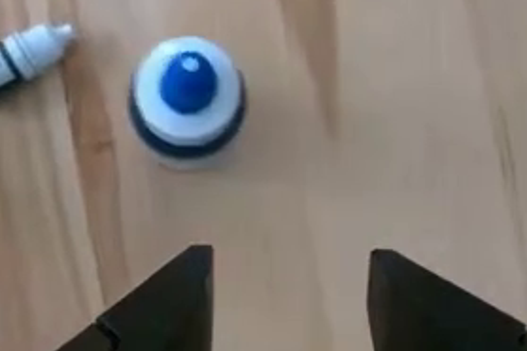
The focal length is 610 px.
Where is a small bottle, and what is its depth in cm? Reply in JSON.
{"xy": [29, 51], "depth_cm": 23.5}
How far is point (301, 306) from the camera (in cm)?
26.3
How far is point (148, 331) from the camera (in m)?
0.07
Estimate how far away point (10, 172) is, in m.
0.25
